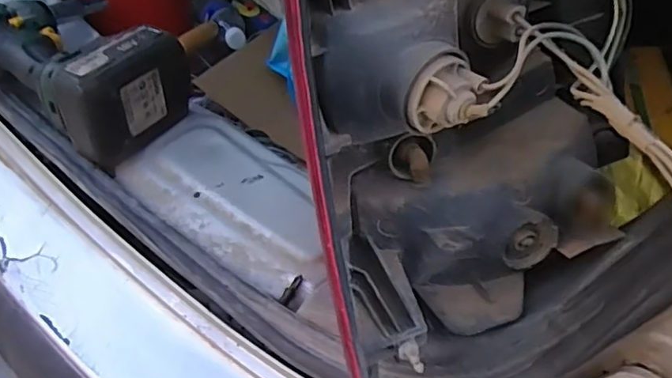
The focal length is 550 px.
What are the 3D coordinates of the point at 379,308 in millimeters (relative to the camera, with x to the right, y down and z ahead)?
(22, 64, 291)

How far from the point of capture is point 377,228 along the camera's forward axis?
0.327 m

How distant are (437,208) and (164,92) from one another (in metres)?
0.266

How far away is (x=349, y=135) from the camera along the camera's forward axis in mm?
281

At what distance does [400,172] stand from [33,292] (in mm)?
315

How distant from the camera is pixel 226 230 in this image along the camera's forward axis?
416mm

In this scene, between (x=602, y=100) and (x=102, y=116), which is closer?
(x=602, y=100)

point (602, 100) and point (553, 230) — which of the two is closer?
point (602, 100)

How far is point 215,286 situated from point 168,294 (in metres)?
0.049

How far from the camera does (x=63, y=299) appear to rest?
0.418 m

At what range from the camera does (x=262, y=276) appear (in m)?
0.397

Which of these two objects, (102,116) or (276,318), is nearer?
(276,318)

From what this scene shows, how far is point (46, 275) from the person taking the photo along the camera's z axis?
1.409 feet

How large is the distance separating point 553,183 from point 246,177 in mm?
236

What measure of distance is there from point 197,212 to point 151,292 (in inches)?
2.82

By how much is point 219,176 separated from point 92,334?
0.516 ft

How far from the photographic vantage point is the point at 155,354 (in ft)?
1.264

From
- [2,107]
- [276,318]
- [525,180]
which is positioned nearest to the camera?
[525,180]

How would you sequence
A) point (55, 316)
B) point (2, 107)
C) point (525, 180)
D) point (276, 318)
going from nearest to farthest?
point (525, 180)
point (276, 318)
point (55, 316)
point (2, 107)

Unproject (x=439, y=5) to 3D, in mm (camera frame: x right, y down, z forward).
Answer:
(46, -83, 264)

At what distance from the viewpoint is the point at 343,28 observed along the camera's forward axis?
257mm

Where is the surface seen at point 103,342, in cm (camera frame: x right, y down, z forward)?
(-17.6, 11.6, 39.4)

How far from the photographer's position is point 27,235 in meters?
0.450
